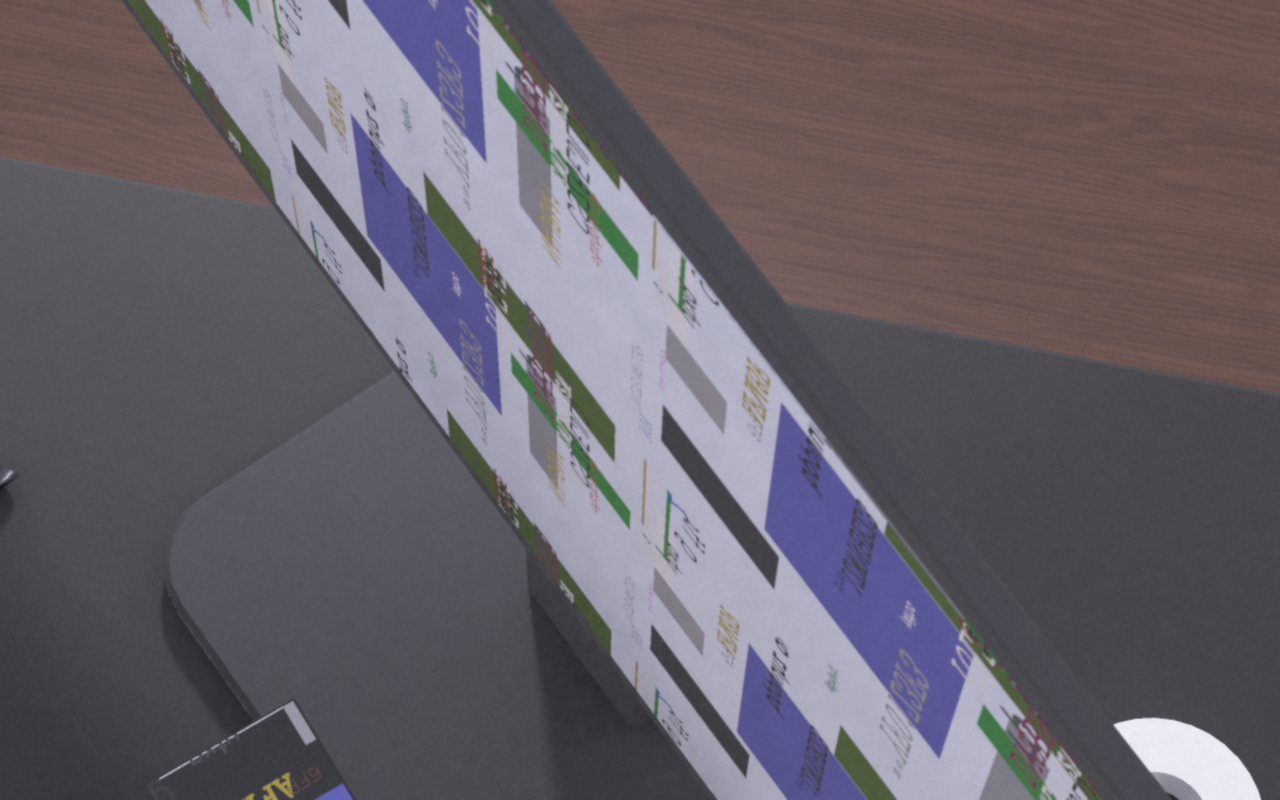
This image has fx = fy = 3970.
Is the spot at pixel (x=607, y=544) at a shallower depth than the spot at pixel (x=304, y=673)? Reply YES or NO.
YES

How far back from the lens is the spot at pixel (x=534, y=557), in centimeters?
roughly 111 cm

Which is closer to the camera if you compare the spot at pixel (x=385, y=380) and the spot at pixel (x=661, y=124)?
the spot at pixel (x=385, y=380)

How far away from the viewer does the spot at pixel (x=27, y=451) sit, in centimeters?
roughly 123 cm

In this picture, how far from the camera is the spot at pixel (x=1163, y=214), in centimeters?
roughly 219 cm

